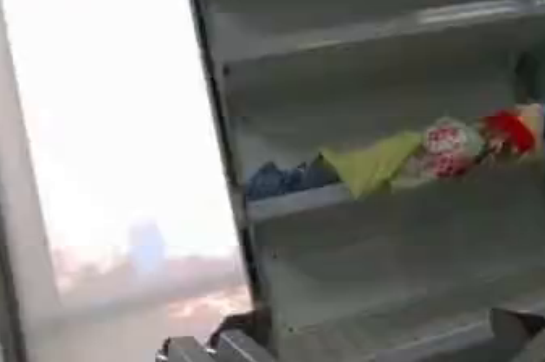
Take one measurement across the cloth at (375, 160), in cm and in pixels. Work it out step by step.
Physical size ≈ 9.6 cm
Edges: (372, 145), (381, 188)
Size in the image = √((381 − 372)² + (188 − 145)²) = 44 px
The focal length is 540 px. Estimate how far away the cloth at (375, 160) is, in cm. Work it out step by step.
Depth = focal length × physical size / size in the image = 540 × 9.6 / 44 = 117.8 cm
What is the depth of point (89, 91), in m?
1.59
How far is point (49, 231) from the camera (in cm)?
153.5
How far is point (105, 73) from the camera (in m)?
1.60
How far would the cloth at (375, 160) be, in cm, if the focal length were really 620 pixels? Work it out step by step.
Depth = focal length × physical size / size in the image = 620 × 9.6 / 44 = 135.3 cm
